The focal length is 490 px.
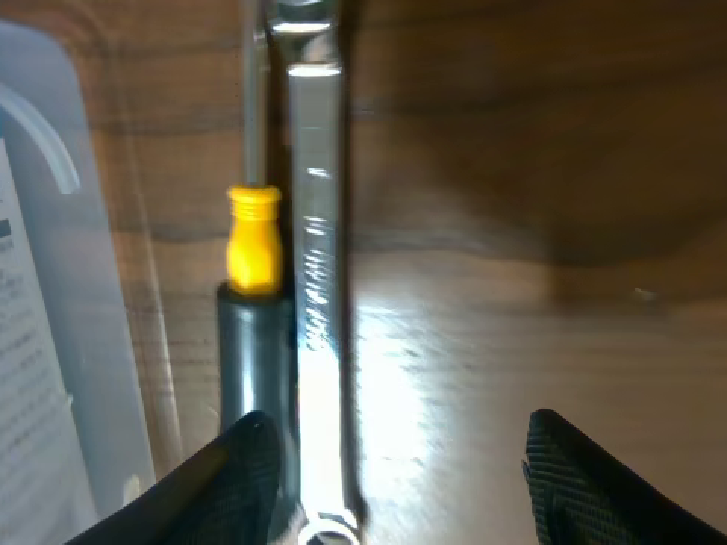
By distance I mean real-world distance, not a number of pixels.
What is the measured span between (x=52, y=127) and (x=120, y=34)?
0.096ft

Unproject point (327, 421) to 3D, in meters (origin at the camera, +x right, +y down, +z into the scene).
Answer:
(-0.009, 0.038, 0.128)

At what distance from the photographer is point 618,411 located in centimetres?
12.1

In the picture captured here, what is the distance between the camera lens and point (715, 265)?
4.12 inches

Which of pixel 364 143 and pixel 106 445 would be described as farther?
pixel 106 445

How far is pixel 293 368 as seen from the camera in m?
0.119

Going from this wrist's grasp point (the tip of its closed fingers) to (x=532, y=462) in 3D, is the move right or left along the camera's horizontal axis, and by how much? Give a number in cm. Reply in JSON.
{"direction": "right", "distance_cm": 2.7}

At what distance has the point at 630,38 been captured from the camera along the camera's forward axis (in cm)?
9.3

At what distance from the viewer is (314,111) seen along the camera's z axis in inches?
4.23

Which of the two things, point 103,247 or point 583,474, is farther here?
point 103,247

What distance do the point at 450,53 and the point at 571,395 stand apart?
87mm

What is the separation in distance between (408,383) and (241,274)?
51 mm

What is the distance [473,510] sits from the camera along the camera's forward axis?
14.0 cm

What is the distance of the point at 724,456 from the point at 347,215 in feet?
0.377

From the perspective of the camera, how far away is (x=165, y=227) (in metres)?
0.125

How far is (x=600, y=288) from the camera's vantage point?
11.1 centimetres

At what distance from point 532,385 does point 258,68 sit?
3.90 inches

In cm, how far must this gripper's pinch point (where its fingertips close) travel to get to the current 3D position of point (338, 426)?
3.7

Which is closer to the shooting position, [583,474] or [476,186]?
[583,474]

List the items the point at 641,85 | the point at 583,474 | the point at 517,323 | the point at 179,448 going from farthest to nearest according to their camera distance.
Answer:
the point at 179,448 → the point at 517,323 → the point at 641,85 → the point at 583,474

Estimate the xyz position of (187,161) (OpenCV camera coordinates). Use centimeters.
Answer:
(-4.1, -2.6, 11.8)

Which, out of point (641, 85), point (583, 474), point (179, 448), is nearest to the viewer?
point (583, 474)

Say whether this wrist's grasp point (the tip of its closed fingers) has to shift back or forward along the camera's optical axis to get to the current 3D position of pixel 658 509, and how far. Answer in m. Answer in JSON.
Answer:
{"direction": "back", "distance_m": 0.038}

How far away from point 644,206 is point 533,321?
3.6 centimetres

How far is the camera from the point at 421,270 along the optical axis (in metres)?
0.117

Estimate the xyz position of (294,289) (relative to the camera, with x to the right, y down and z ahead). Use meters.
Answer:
(-0.016, 0.004, 0.116)

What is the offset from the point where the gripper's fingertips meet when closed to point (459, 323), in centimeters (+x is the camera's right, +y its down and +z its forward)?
(1.8, -2.2, 2.5)
